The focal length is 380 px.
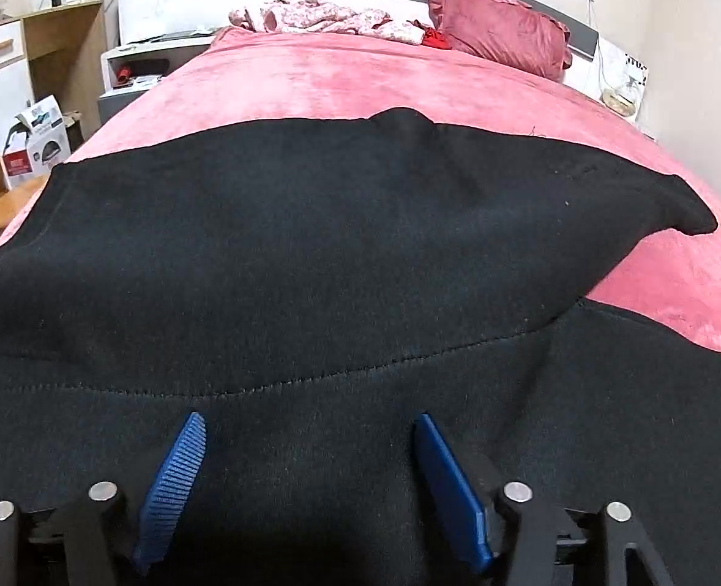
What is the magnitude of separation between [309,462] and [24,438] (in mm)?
97

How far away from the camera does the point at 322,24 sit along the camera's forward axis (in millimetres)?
1018

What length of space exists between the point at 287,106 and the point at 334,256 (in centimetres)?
23.4

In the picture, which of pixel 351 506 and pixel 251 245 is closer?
pixel 351 506

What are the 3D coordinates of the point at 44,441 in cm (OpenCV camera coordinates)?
(-10.0, 4.6, 8.2)

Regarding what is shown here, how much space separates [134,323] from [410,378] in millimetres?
96

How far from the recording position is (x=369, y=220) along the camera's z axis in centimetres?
16.0

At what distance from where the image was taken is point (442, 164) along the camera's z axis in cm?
20.4

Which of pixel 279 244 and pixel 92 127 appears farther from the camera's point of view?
pixel 92 127

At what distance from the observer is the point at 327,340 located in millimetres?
124

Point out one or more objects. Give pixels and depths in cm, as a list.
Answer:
- pink bed (373,78): 43.9 cm
- black pants (311,258): 14.1 cm
- white carton (32,138): 73.3 cm

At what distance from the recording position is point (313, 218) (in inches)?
6.17

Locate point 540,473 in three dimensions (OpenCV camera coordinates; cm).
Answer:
(5.9, 5.5, 10.0)

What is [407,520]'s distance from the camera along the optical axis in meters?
0.091

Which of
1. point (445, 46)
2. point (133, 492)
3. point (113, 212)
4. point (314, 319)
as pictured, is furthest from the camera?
point (445, 46)

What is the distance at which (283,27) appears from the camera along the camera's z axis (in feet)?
3.162

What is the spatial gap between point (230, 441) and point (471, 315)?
0.095 m

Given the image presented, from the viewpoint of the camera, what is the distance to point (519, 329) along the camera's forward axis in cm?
14.2
